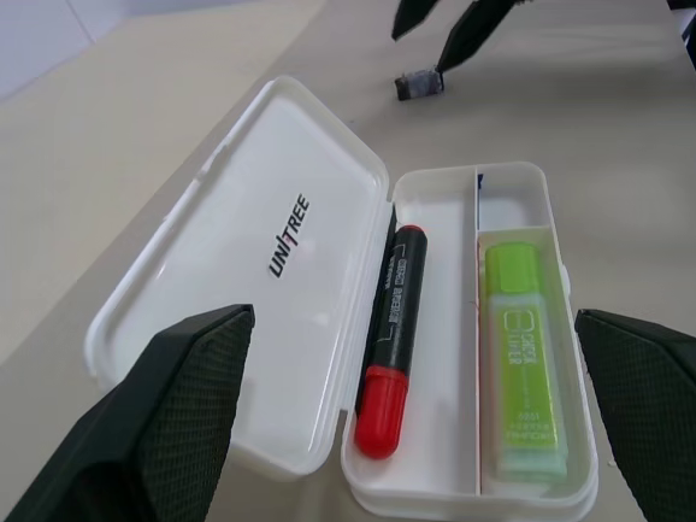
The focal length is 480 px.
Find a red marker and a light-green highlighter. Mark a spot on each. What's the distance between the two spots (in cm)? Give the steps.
Red marker: at (387, 379), depth ≈ 19.5 cm
Light-green highlighter: at (528, 422), depth ≈ 17.8 cm
Gap in the image plane ≈ 5.5 cm
Depth gap = 19.5 − 17.8 = 1.7 cm
Straight-line distance = √(gap in the image plane² + depth gap²) = √(5.5² + 1.7²) = 5.8 cm
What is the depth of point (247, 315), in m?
0.098
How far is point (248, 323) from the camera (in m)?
0.099
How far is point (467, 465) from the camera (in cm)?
17.7
